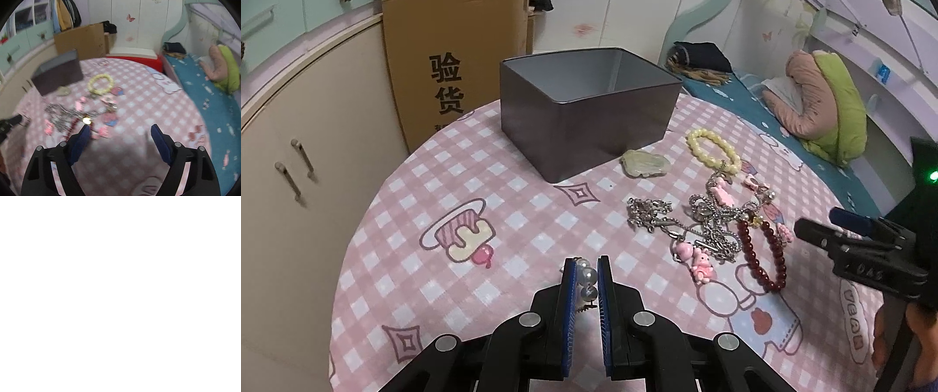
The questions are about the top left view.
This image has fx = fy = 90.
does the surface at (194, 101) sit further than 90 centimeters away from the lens No.
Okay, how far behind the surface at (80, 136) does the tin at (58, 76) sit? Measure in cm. 10.6
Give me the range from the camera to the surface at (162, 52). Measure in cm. 115.3
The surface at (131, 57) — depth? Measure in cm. 109.5
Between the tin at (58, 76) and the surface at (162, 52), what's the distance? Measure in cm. 140.1
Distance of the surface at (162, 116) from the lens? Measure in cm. 15.9
